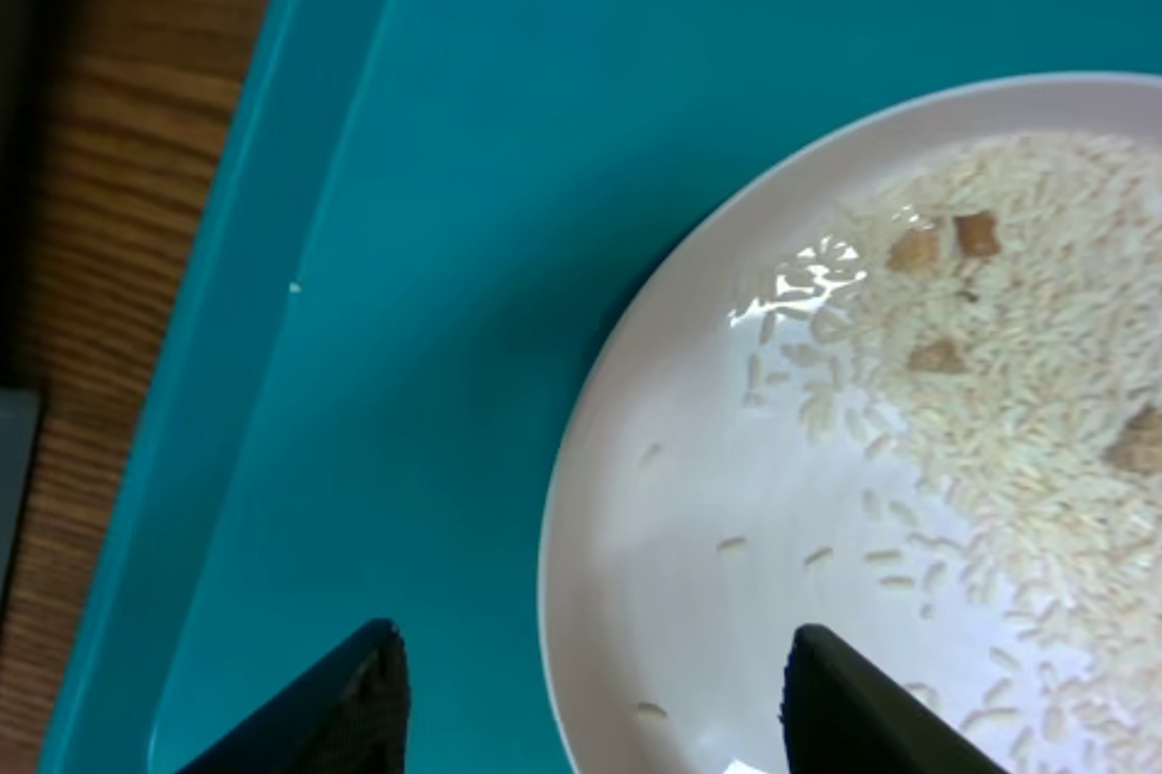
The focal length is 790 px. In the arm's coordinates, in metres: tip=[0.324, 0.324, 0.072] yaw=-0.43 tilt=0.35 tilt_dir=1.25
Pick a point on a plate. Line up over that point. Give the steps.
Plate: pixel (714, 546)
Where the gripper would land: (606, 518)
Gap right in the picture ≈ 0.022 m
Gap up in the picture ≈ -0.005 m
Picture right, in the arm's axes = (cos(yaw), sin(yaw)) = (cos(-0.43), sin(-0.43)) = (0.909, -0.417)
Picture up, in the arm's axes = (-sin(yaw), cos(yaw)) = (0.417, 0.909)
Move = gap right × picture right + gap up × picture up = 0.022 × (0.909, -0.417) + (-0.005) × (0.417, 0.909) = (0.018, -0.014) m
Target = tip + move = (0.324, 0.324) + (0.018, -0.014) = (0.342, 0.310) m
Length of the move = √(0.018² + (-0.014)²) = 0.023 m
Lined up before the move (within 0.02 m)? 0.023 ≥ 0.02, so no
